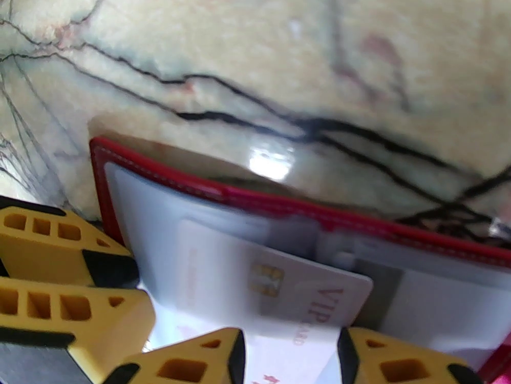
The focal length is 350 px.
**Question:** Work out how much the end effector should move sideways and vertically to point at the white credit card near <312, 289>. (Unit: inches) Tell me briefly.
**Answer:** That's 0.1 inches right and 0.4 inches up.

